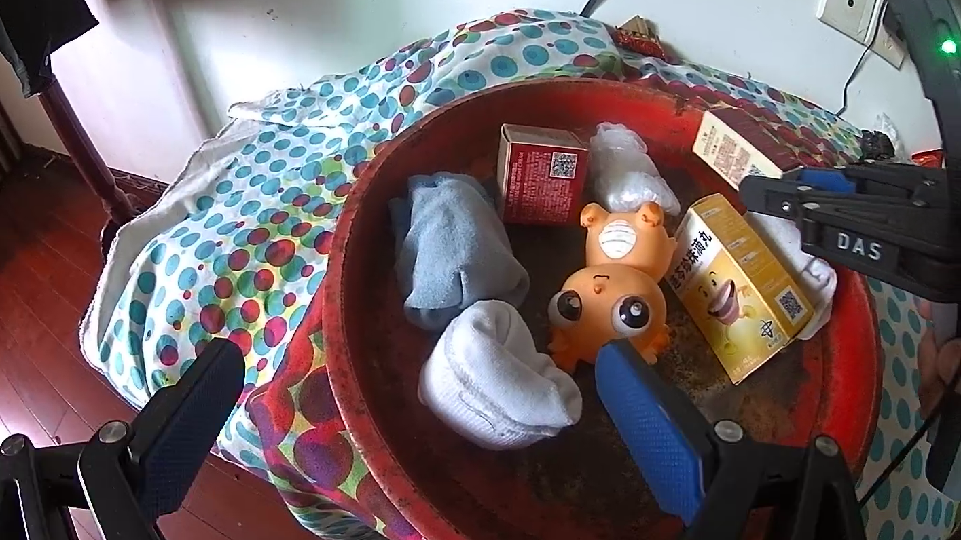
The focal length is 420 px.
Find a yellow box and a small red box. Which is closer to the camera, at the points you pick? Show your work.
Yellow box: at (737, 287), depth ≈ 15.2 cm
Small red box: at (540, 181), depth ≈ 20.6 cm
Comparison: 15.2 < 20.6
Closer to the camera: yellow box
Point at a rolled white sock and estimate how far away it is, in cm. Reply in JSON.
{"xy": [490, 393], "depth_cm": 13.0}
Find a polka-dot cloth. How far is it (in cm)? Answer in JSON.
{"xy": [231, 235], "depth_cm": 37.9}
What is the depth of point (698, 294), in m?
0.180
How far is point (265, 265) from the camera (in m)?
0.354
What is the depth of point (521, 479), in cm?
14.7
